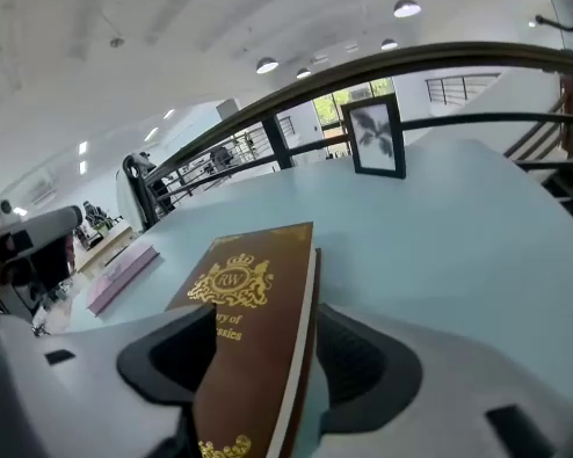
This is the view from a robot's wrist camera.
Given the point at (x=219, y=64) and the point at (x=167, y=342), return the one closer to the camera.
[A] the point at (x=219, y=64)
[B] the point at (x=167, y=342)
[B] the point at (x=167, y=342)
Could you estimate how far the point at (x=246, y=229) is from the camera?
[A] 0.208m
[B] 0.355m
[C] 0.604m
[B] 0.355m
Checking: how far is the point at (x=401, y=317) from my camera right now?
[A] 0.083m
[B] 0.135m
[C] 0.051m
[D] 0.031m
[B] 0.135m
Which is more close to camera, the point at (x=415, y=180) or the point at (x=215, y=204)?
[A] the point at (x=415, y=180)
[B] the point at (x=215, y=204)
[A] the point at (x=415, y=180)
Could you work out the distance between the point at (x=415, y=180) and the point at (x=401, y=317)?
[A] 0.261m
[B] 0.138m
[A] 0.261m
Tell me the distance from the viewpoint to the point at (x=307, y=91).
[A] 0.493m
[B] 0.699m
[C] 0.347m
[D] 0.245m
[A] 0.493m
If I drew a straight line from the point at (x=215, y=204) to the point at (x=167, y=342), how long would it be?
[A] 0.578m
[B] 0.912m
[A] 0.578m
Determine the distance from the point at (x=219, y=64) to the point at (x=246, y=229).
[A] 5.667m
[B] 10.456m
[A] 5.667m
